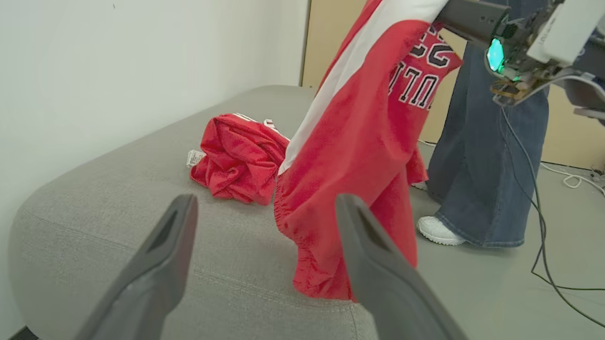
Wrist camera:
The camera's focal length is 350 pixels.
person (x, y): 481,143
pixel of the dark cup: no dark cup in this image
